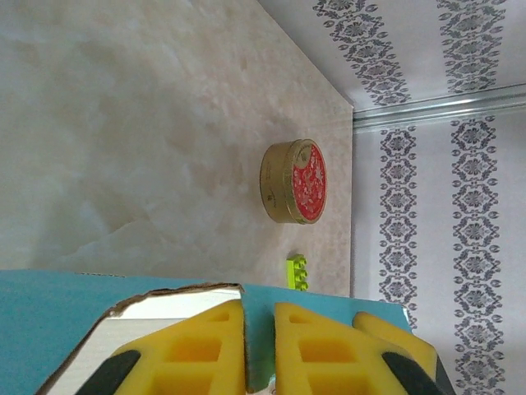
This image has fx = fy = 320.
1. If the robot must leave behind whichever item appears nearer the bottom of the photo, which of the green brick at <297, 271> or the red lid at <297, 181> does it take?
the red lid
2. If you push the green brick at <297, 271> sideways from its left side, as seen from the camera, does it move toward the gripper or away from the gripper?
away from the gripper
